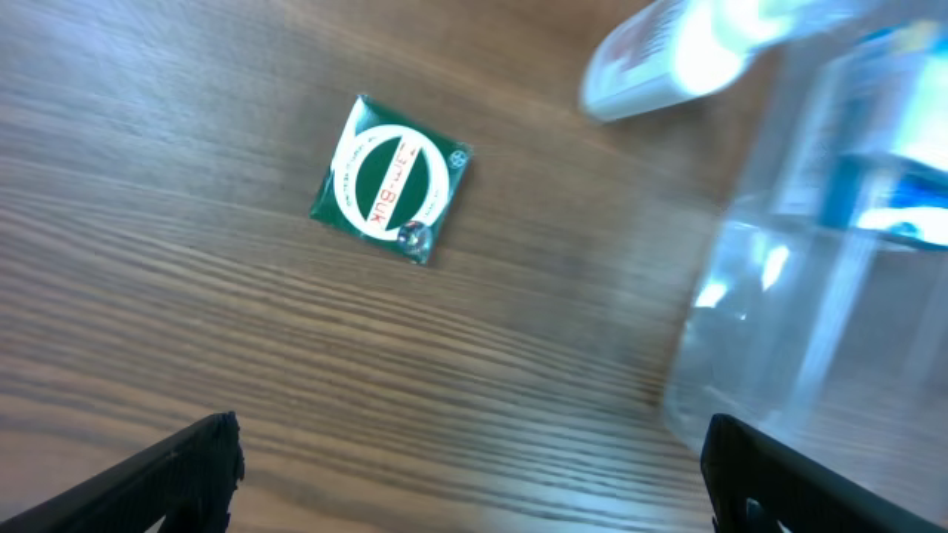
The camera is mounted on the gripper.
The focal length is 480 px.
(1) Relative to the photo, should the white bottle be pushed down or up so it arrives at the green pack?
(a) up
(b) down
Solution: b
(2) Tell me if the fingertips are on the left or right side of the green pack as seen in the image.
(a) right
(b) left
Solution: a
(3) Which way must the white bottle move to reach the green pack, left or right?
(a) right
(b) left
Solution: b
